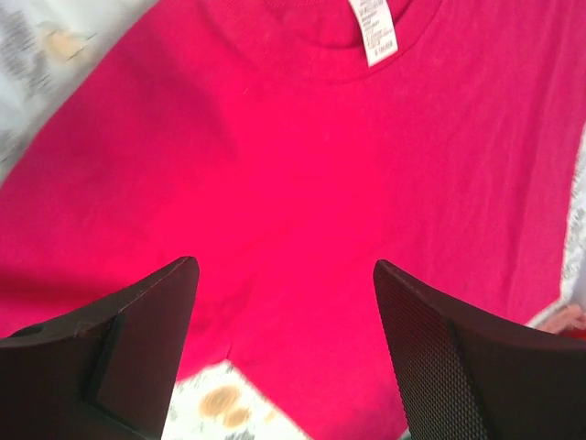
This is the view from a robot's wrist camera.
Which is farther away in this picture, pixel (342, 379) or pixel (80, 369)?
Pixel (342, 379)

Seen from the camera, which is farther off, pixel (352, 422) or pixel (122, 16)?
Pixel (352, 422)

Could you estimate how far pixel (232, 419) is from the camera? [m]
About 0.353 m

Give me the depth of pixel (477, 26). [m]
About 0.266 m

